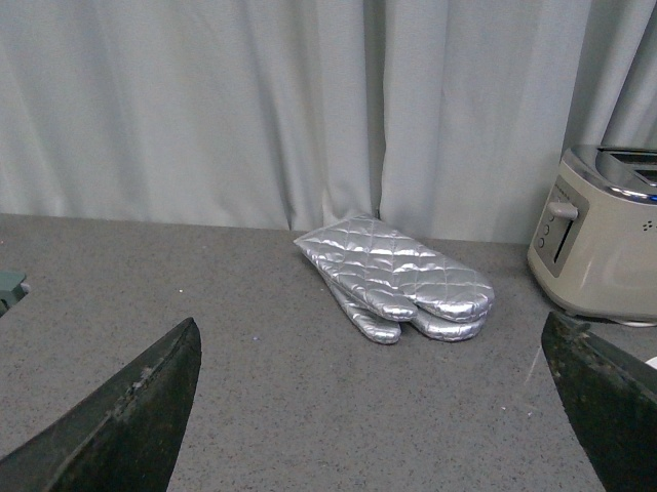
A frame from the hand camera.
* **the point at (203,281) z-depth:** 22.7 in
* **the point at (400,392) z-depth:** 16.8 in
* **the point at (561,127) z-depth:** 22.4 in
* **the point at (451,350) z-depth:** 19.0 in
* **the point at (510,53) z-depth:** 20.8 in
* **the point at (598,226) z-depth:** 18.3 in
